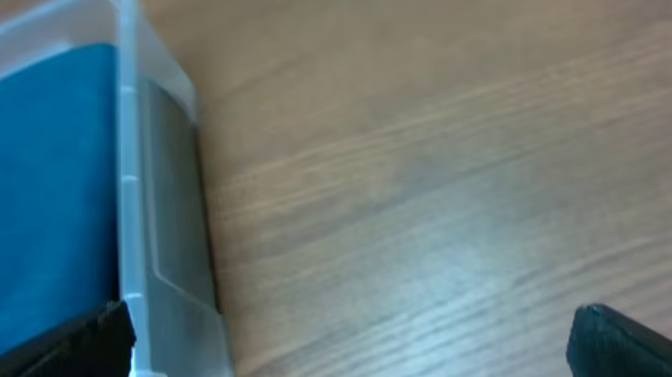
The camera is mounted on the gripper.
Left/right offset of the teal cloth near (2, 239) with respect to the end effector?
Left 23.6cm.
How far is the teal cloth in front of your fingers, counting only the direction they point?
19.0cm.
